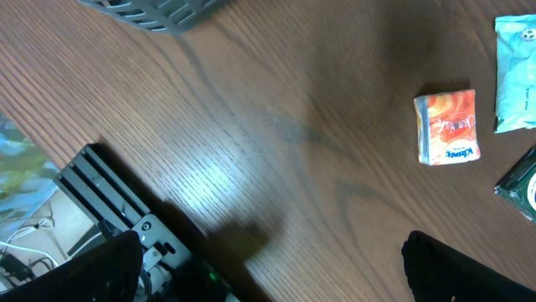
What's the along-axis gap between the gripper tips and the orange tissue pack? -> 191 millimeters
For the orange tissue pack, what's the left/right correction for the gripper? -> right: 177 millimeters
